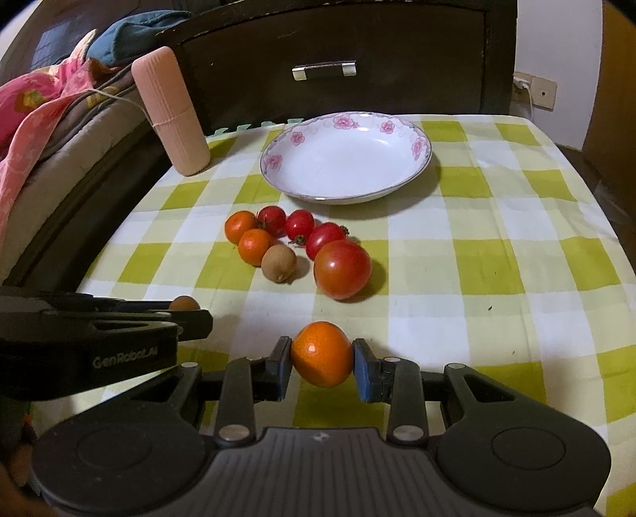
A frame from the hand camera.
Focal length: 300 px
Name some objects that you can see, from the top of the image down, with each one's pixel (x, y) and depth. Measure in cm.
- pink cylindrical bottle: [158, 78]; 25.2 cm
- white floral plate: [343, 158]; 32.3 cm
- red tomato: [272, 219]; 25.7 cm
- red cherry tomato: [299, 224]; 24.9 cm
- red tomato: [324, 233]; 23.0 cm
- brown round fruit: [279, 263]; 22.5 cm
- red tomato: [342, 268]; 19.6 cm

